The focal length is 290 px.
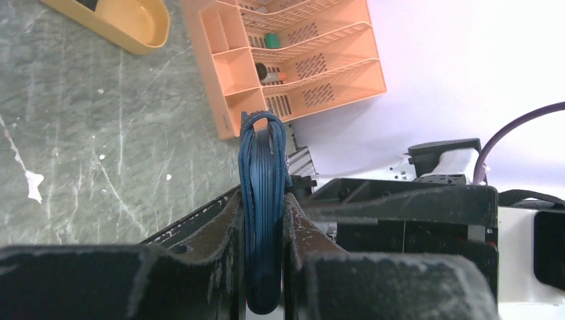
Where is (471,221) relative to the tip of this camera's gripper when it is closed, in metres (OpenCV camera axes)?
(0.113, 0.016, 0.011)

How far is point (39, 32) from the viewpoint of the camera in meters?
0.35

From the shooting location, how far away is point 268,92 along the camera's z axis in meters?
0.73

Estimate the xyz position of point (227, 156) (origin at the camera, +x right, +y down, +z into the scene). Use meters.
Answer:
(-0.113, -0.012, 0.600)

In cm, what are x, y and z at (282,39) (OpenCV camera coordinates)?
(0.1, -33.8, 79.4)

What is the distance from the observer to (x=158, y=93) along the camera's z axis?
1.584 feet

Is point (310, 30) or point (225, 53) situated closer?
point (225, 53)

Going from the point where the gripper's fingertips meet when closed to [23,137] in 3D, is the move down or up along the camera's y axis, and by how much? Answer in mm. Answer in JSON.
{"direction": "up", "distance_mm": 45}

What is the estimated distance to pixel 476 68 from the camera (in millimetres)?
623

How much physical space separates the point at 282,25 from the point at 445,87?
0.43m

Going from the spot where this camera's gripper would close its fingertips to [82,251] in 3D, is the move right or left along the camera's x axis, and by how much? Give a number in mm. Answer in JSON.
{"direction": "left", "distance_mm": 18}

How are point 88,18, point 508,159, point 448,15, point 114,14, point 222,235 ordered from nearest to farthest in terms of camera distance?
1. point 222,235
2. point 88,18
3. point 114,14
4. point 448,15
5. point 508,159

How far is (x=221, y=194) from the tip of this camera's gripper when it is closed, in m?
0.44

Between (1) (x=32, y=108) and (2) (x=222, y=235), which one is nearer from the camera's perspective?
(2) (x=222, y=235)

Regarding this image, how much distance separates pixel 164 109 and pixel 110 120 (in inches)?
3.82

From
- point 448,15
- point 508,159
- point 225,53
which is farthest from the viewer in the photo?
point 508,159

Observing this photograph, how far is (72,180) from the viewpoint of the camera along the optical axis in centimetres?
36.0

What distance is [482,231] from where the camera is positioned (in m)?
0.17

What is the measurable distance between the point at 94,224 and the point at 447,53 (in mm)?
747

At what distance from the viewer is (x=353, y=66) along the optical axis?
2.316 feet

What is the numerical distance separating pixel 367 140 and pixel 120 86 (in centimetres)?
60.0

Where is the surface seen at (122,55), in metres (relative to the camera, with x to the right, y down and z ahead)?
(-0.246, -0.164, 0.441)

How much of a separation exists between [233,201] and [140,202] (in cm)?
36.3

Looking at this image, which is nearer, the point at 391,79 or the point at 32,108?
the point at 32,108

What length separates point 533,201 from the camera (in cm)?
23.0

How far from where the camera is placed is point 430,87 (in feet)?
2.21

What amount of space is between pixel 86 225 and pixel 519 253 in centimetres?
44.2
